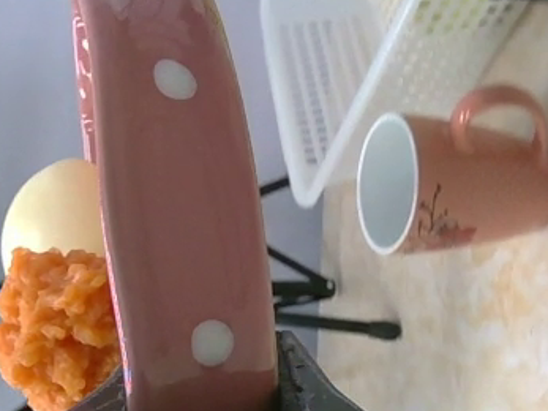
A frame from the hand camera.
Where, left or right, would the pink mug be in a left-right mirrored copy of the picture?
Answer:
left
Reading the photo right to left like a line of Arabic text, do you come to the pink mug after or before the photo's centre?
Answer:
before
